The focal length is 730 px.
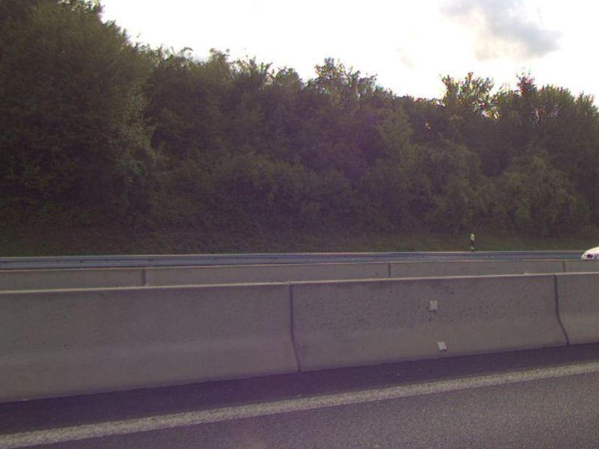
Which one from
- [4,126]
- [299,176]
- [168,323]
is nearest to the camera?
[168,323]

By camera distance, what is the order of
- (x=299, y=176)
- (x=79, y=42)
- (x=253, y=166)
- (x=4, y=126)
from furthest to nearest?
(x=299, y=176) → (x=253, y=166) → (x=79, y=42) → (x=4, y=126)

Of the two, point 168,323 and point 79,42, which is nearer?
point 168,323

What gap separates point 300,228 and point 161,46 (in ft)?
34.6

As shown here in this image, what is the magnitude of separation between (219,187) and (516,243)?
1461 cm

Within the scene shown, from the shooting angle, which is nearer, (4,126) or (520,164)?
(4,126)

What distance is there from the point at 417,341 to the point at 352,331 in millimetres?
738

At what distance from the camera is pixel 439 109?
38715mm

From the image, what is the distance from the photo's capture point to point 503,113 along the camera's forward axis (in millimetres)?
39909

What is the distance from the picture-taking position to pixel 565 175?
37552 mm

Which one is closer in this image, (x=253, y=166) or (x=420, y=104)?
(x=253, y=166)

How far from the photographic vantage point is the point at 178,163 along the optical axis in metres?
30.0

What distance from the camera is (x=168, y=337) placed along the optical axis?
6.46 metres

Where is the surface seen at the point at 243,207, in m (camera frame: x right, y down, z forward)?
(-2.18, -0.65, 29.45)

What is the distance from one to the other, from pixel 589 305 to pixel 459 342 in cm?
220

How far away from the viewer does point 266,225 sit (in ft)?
96.9

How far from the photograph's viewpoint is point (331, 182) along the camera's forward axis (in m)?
31.1

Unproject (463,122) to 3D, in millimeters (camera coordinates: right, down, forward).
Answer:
(8933, -5332, 39191)

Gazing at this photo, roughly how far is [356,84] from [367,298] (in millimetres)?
32130

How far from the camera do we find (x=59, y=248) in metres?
24.7

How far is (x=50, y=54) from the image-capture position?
24.9 m

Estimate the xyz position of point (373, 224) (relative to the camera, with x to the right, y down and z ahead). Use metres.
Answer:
(3.31, 0.01, 32.02)

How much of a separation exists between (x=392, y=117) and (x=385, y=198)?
363 cm
